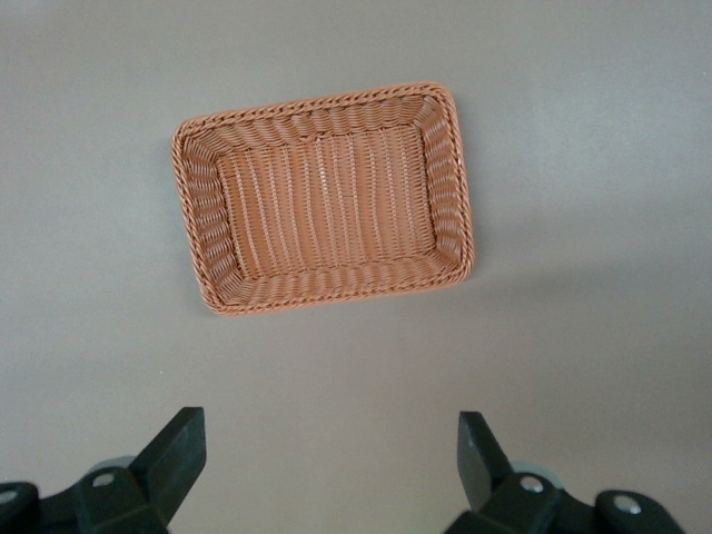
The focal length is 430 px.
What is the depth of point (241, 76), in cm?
55.9
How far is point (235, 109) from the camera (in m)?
0.565
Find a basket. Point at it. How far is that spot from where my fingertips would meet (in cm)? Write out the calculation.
Where the fingertips would meet: at (332, 434), depth ≈ 16.4 cm
Basket: at (327, 199), depth ≈ 57.7 cm
Forward = object depth − fingertip depth = 57.7 − 16.4 = 41.3 cm
Right of the fingertips ≈ -3.2 cm
Down from the fingertips ≈ -15.9 cm
Total distance = √(forward² + right² + down²) = √(41.3² + (-3.2)² + (-15.9)²) = 44.4 cm
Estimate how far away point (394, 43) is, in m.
0.550
